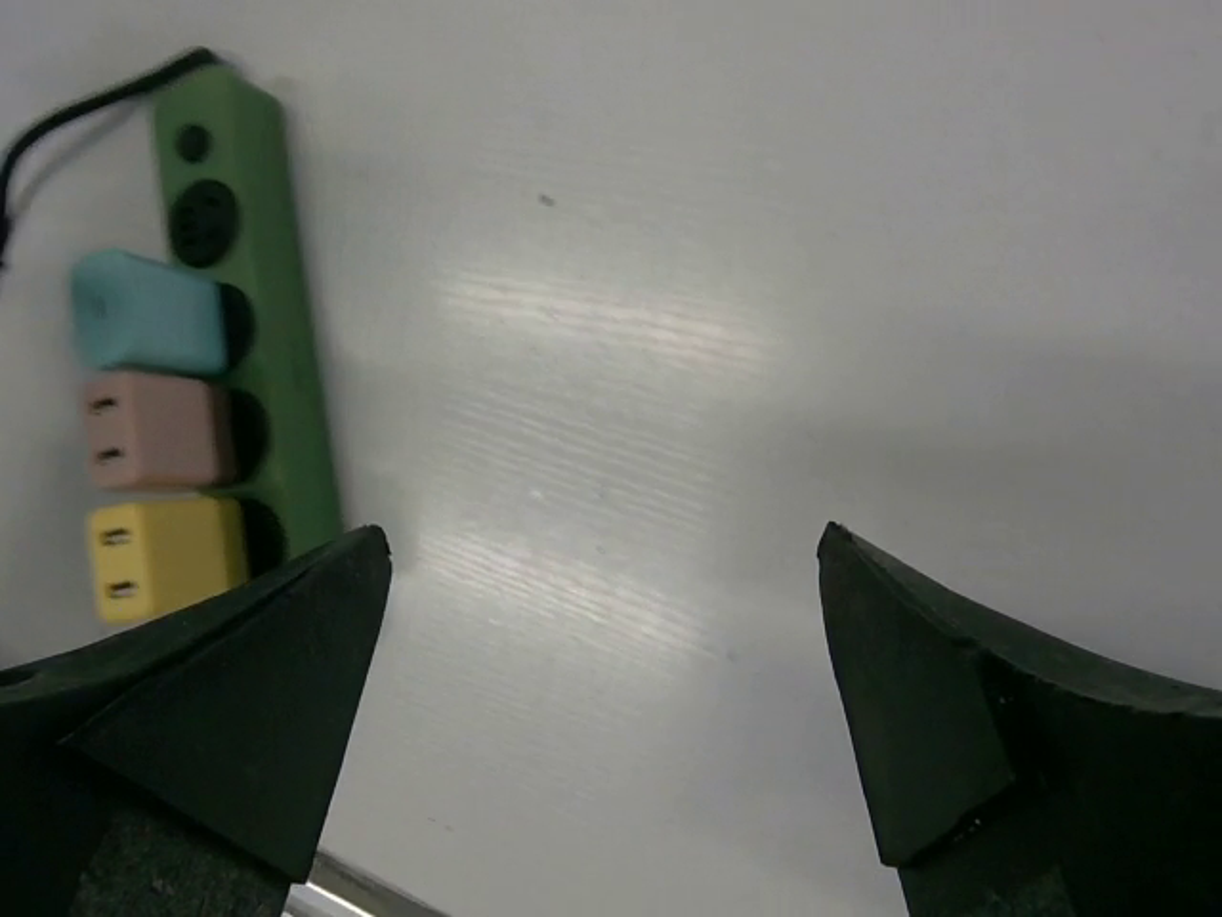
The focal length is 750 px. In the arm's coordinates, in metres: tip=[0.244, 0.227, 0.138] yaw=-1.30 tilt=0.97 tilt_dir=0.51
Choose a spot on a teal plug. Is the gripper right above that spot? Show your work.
Teal plug: at (146, 314)
Where the gripper would land: (729, 524)
Gap right in the image ≈ -0.195 m
Gap up in the image ≈ 0.075 m
Image right, in the arm's axes = (cos(yaw), sin(yaw)) = (cos(-1.30), sin(-1.30)) = (0.267, -0.964)
Image up, in the arm's axes = (-sin(yaw), cos(yaw)) = (0.964, 0.267)
Move = gap right × image right + gap up × image up = -0.195 × (0.267, -0.964) + 0.075 × (0.964, 0.267) = (0.020, 0.208) m
New position = tip + move = (0.244, 0.227) + (0.020, 0.208) = (0.264, 0.435) m
Length of the move = √(0.020² + 0.208²) = 0.209 m
Lined up (within 0.02 m)? 0.209 ≥ 0.02, so no
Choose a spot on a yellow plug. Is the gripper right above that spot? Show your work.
Yellow plug: at (167, 554)
Where the gripper would land: (729, 524)
Gap right in the image ≈ -0.177 m
Gap up in the image ≈ -0.011 m
Image right, in the arm's axes = (cos(yaw), sin(yaw)) = (cos(-1.30), sin(-1.30)) = (0.267, -0.964)
Image up, in the arm's axes = (-sin(yaw), cos(yaw)) = (0.964, 0.267)
Move = gap right × image right + gap up × image up = -0.177 × (0.267, -0.964) + (-0.011) × (0.964, 0.267) = (-0.058, 0.168) m
New position = tip + move = (0.244, 0.227) + (-0.058, 0.168) = (0.186, 0.395) m
Length of the move = √((-0.058)² + 0.168²) = 0.178 m
Lined up (within 0.02 m)? 0.178 ≥ 0.02, so no
